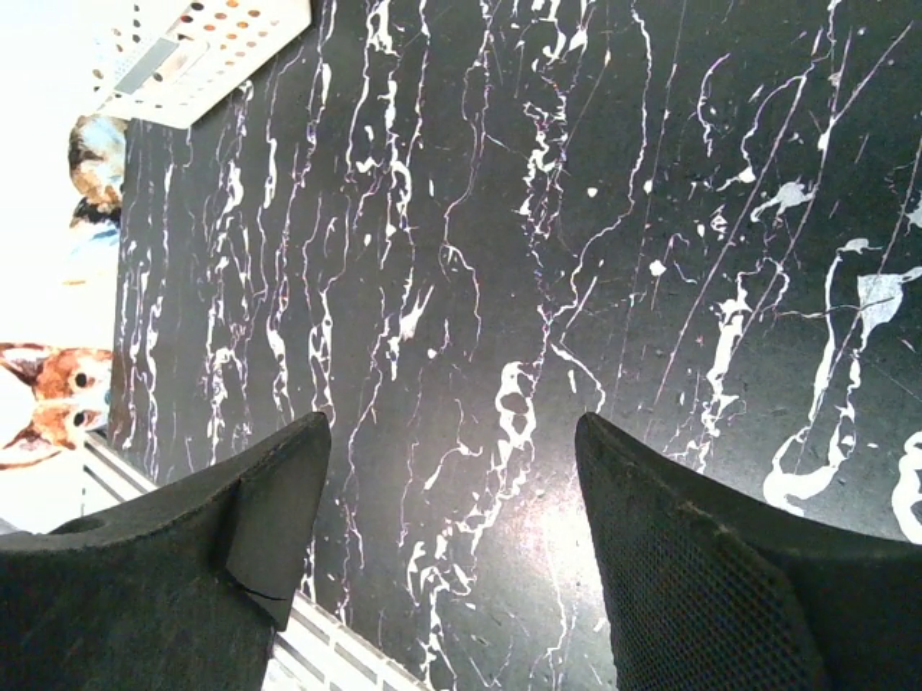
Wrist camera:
(1) Along the gripper's forward direction, how far do the fingertips have left to the white storage basket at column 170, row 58?
1) 0.67 metres
2) 0.33 metres
3) 1.36 metres
Solution: 2
(2) Give the lateral move that would center the gripper on the white storage basket.
1) right by 0.20 metres
2) left by 0.20 metres
Solution: 2
